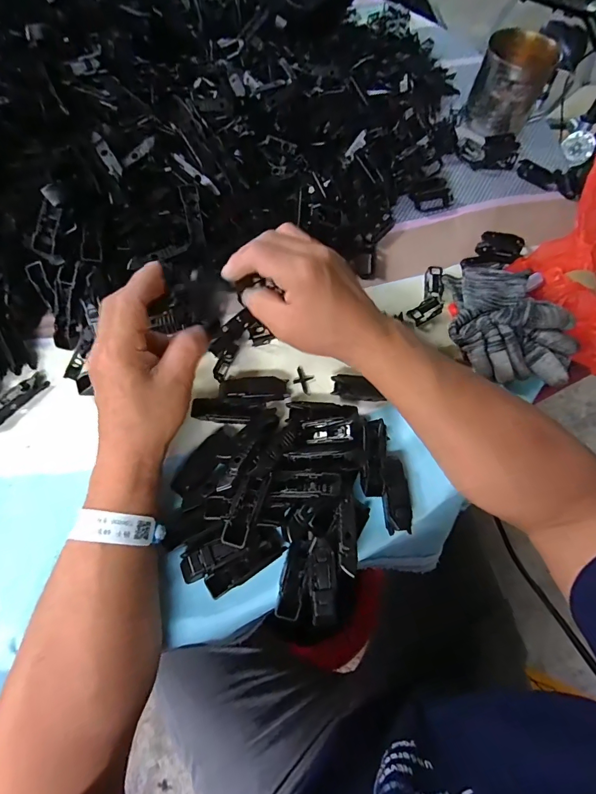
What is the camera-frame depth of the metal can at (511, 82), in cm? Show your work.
Opposite edges: (530, 30), (490, 137)
Physical span parallel to the image plane ≈ 15.3 cm
Apparent span = √((530 - 490)² + (137 - 30)²) = 114 px
Focal length ≈ 390 px
Depth = focal length × physical span / apparent span = 390 × 15.3 / 114 = 52.3 cm
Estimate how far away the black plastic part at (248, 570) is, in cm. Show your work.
Opposite edges: (209, 591), (280, 541)
Physical span parallel to the image plane ≈ 7.1 cm
Apparent span = √((280 - 209)² + (591 - 541)²) = 87 px
Depth = focal length × physical span / apparent span = 390 × 7.1 / 87 = 31.8 cm
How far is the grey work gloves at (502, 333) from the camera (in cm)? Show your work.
Opposite edges: (449, 326), (573, 326)
Physical span parallel to the image plane ≈ 12.2 cm
Apparent span = 573 - 449 = 124 px
Depth = focal length × physical span / apparent span = 390 × 12.2 / 124 = 38.4 cm
